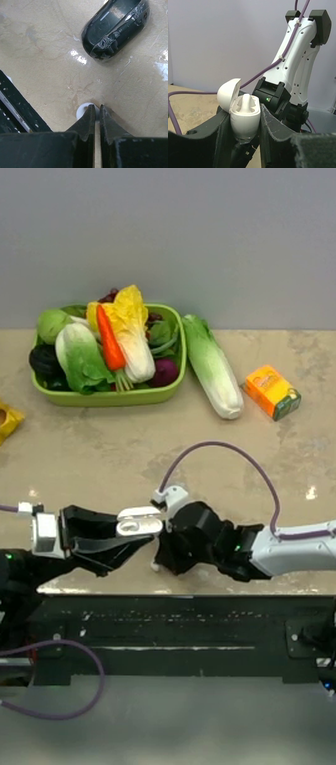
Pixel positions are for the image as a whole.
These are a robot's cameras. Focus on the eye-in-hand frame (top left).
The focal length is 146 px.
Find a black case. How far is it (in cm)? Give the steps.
Location: (114, 25)
Edges: (100, 8), (128, 39)
Apparent size = sqrt((128 - 100)^2 + (39 - 8)^2) = 42 px
Physical size ≈ 3.6 cm
Depth = focal length * physical size / apparent size = 146 * 3.6 / 42 = 12.5 cm
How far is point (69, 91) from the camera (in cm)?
16.7
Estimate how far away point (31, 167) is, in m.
0.029
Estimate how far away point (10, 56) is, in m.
0.191
